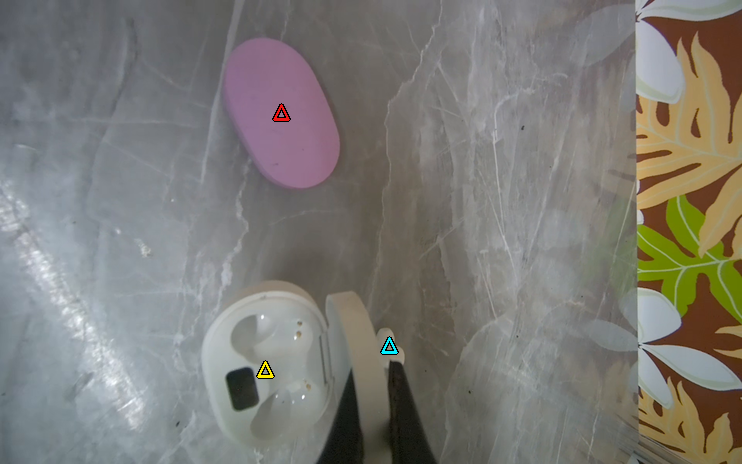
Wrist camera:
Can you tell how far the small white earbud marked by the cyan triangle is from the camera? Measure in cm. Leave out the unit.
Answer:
17.0
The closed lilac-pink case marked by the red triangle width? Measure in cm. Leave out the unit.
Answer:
4.1
